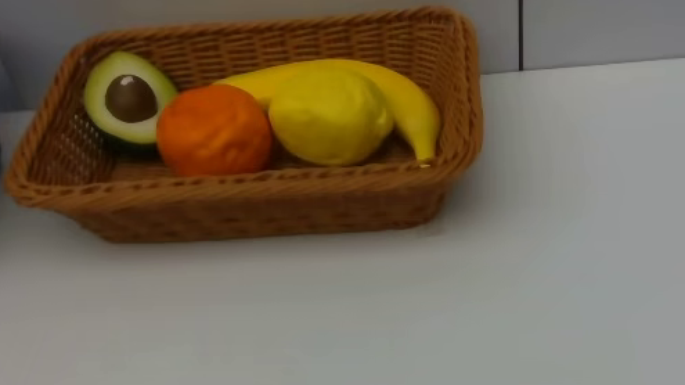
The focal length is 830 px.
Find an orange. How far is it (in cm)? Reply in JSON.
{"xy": [213, 130], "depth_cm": 53.8}
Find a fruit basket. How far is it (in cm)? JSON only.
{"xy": [68, 172], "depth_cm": 56.4}
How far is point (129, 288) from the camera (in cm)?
54.1
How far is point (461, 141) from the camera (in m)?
0.51
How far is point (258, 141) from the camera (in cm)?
55.3
